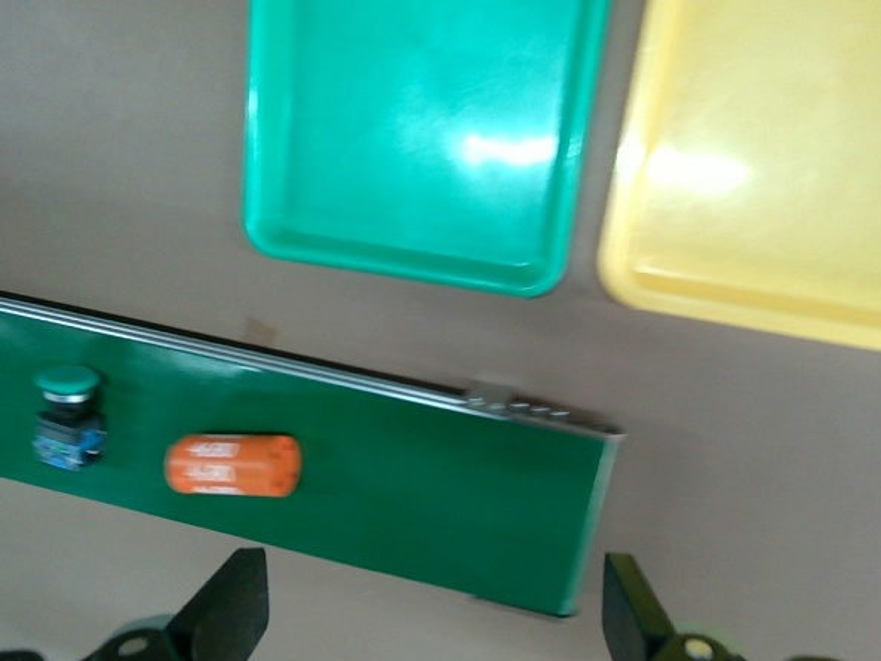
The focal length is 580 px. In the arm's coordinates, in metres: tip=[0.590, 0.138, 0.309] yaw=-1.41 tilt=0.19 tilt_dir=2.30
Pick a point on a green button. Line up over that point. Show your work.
Green button: at (64, 378)
Spot straight below the gripper: (520, 349)
Offset right in the image ≈ -0.345 m
Offset up in the image ≈ -0.011 m
Image right, in the arm's axes = (cos(yaw), sin(yaw)) = (cos(-1.41), sin(-1.41)) = (0.160, -0.987)
Image up, in the arm's axes = (-sin(yaw), cos(yaw)) = (0.987, 0.160)
Move = offset right × image right + offset up × image up = -0.345 × (0.160, -0.987) + (-0.011) × (0.987, 0.160) = (-0.066, 0.339) m
Target = tip + move = (0.590, 0.138) + (-0.066, 0.339) = (0.524, 0.477) m
Distance to move = √((-0.066)² + 0.339²) = 0.345 m
Lined up before the move (within 0.02 m)? 0.345 ≥ 0.02, so no
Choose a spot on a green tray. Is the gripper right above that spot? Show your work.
Green tray: at (417, 126)
Spot straight below the gripper: (520, 349)
Offset right in the image ≈ -0.077 m
Offset up in the image ≈ 0.173 m
Image right, in the arm's axes = (cos(yaw), sin(yaw)) = (cos(-1.41), sin(-1.41)) = (0.160, -0.987)
Image up, in the arm's axes = (-sin(yaw), cos(yaw)) = (0.987, 0.160)
Move = offset right × image right + offset up × image up = -0.077 × (0.160, -0.987) + 0.173 × (0.987, 0.160) = (0.158, 0.104) m
Target = tip + move = (0.590, 0.138) + (0.158, 0.104) = (0.748, 0.242) m
Distance to move = √(0.158² + 0.104²) = 0.189 m
Lined up (within 0.02 m)? 0.189 ≥ 0.02, so no
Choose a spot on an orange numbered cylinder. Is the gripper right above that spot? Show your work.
Orange numbered cylinder: at (252, 466)
Spot straight below the gripper: (520, 349)
Offset right in the image ≈ -0.189 m
Offset up in the image ≈ -0.071 m
Image right, in the arm's axes = (cos(yaw), sin(yaw)) = (cos(-1.41), sin(-1.41)) = (0.160, -0.987)
Image up, in the arm's axes = (-sin(yaw), cos(yaw)) = (0.987, 0.160)
Move = offset right × image right + offset up × image up = -0.189 × (0.160, -0.987) + (-0.071) × (0.987, 0.160) = (-0.100, 0.175) m
Target = tip + move = (0.590, 0.138) + (-0.100, 0.175) = (0.490, 0.313) m
Distance to move = √((-0.100)² + 0.175²) = 0.202 m
Lined up (within 0.02 m)? 0.202 ≥ 0.02, so no
